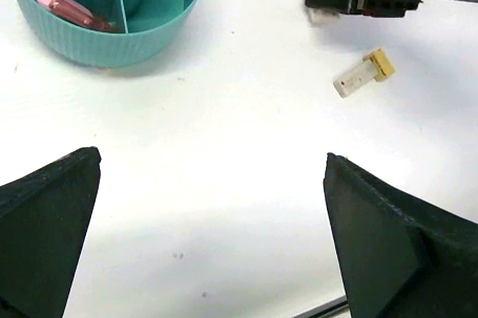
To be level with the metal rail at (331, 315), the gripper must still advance 17 mm.
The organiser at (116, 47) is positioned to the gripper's left.
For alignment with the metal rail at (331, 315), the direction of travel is right.
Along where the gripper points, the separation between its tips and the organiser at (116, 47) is 149 mm.
